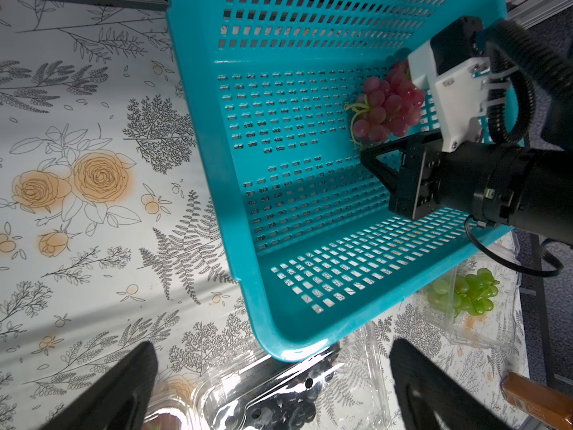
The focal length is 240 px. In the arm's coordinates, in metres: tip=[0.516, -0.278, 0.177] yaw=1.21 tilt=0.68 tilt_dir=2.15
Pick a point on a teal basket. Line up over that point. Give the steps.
Teal basket: pixel (327, 258)
Spot straight below the gripper: (202, 280)
Offset right in the picture: about 0.108 m
Offset up in the picture: about 0.018 m
Picture right, in the arm's axes = (cos(yaw), sin(yaw)) = (cos(1.21), sin(1.21)) = (0.353, 0.936)
Picture up, in the arm's axes = (-sin(yaw), cos(yaw)) = (-0.936, 0.353)
Move = offset right * picture right + offset up * picture up = 0.108 * (0.353, 0.936) + 0.018 * (-0.936, 0.353) = (0.021, 0.107) m
Target = tip + move = (0.516, -0.278) + (0.021, 0.107) = (0.537, -0.171) m
Distance to move = sqrt(0.021^2 + 0.107^2) = 0.109 m
Lined up already (within 0.02 m)? 0.109 >= 0.02, so no
